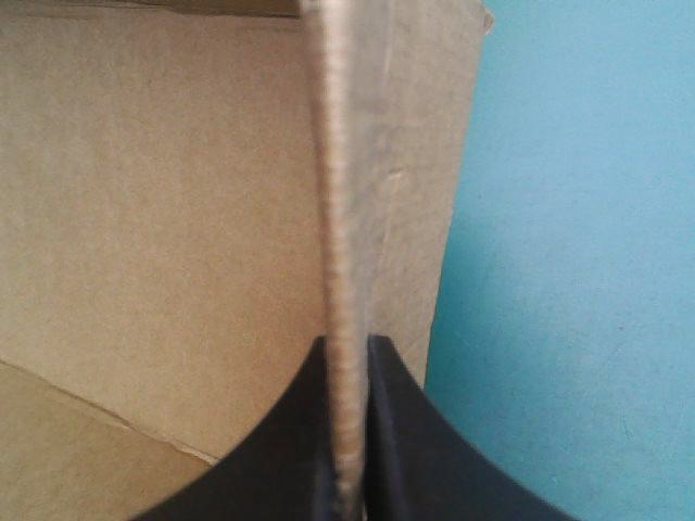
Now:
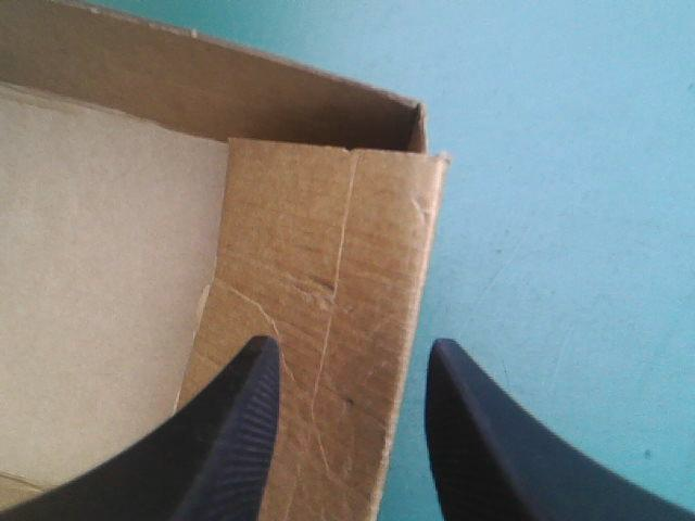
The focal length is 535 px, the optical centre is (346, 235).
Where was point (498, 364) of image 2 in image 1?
[631, 424]
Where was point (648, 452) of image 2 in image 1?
out of view
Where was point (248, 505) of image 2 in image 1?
on the gripper
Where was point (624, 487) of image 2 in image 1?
on the gripper
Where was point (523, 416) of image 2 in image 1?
on the gripper
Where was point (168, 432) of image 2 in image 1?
on the gripper
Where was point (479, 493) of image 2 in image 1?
on the gripper
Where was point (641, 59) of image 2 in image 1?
out of view
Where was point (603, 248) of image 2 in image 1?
out of view
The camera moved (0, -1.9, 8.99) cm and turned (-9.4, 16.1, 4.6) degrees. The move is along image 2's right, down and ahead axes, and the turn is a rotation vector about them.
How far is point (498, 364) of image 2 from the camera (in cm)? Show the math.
Same point in image 1: (631, 424)
Lens distortion: small
With the camera's turn undone = (631, 424) rotated by (9.4, -16.1, -4.6) degrees = (461, 302)
Disparity in y = 302 - 364 = -62 px
Pixels from centre = 302 - 235 = 67 px
Depth = (focal length * move down - pixels from centre * move ahead) / disparity = (535 * (-1.9) - 67 * 8.99) / (-62) = (-1016.5 - 602.33) / (-62) = -1618.83 / (-62) = 26.1 cm
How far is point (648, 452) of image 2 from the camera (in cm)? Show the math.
Same point in image 1: out of view, so can't triangulate
Depth by eye ≈ 25.9 cm
